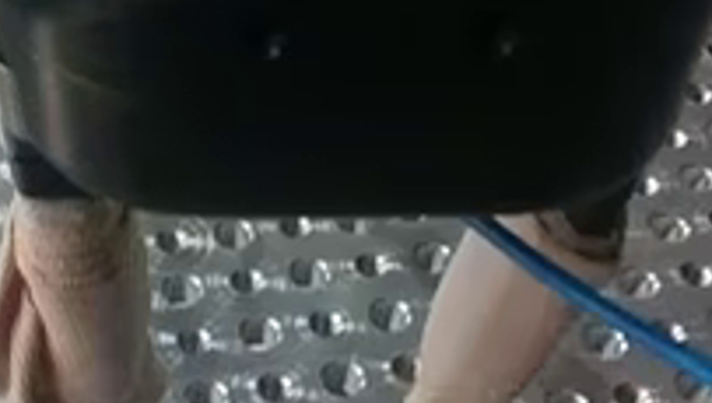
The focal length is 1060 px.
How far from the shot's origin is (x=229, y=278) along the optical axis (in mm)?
230

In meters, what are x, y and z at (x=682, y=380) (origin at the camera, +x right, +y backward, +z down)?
(0.067, -0.226, 0.037)

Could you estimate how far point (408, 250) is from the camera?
0.24 m

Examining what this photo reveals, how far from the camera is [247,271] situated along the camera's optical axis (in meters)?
0.23

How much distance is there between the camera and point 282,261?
23.6 centimetres

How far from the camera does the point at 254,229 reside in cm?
24.0

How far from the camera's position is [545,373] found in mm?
223

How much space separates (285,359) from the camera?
0.713ft

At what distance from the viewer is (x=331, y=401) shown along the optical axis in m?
0.21

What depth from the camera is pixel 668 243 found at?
25.4 cm
